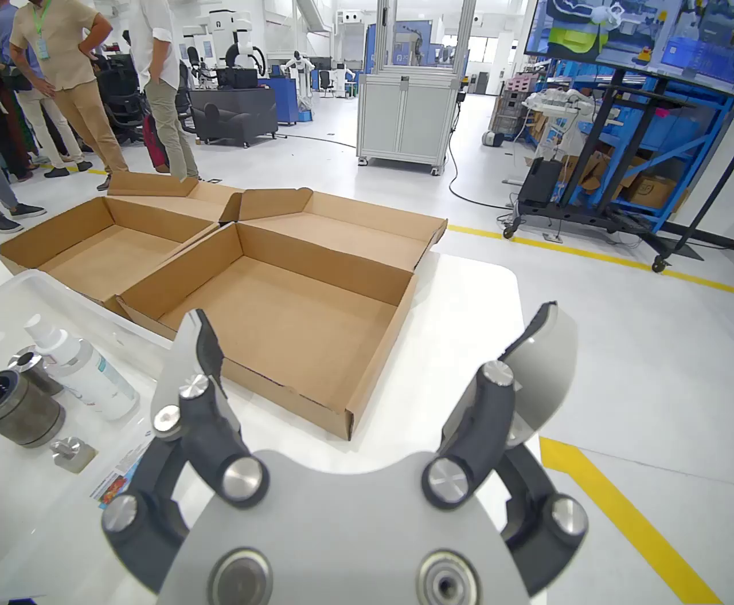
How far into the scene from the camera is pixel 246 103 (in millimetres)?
2987

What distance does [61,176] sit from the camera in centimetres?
252.9

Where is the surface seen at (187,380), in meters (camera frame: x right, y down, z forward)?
(-0.054, 0.028, 0.086)

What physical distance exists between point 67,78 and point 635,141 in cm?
339.5

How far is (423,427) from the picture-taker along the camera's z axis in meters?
0.283

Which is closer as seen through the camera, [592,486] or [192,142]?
[592,486]

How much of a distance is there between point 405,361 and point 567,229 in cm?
204.7

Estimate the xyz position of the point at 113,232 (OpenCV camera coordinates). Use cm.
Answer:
(-50.2, -12.3, 55.1)

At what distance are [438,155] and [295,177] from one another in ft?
4.259

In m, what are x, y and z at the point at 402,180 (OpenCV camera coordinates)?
(0.410, -0.993, 2.433)

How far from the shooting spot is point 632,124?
1.328 metres

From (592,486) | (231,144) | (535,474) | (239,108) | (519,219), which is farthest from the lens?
(231,144)

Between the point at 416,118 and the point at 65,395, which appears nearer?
the point at 65,395

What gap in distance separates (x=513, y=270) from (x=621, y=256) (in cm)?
77.8

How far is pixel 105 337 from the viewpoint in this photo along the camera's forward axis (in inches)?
13.25

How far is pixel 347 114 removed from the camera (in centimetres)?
485.4

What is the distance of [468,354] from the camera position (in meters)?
0.355

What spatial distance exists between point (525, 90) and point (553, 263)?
8.330 feet

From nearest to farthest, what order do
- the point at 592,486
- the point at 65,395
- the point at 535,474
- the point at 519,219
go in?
the point at 535,474
the point at 65,395
the point at 592,486
the point at 519,219

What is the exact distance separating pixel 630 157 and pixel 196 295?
2061 mm

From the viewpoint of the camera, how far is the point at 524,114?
2928mm

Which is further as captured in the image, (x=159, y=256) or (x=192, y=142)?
(x=192, y=142)

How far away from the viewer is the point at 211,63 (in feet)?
10.935
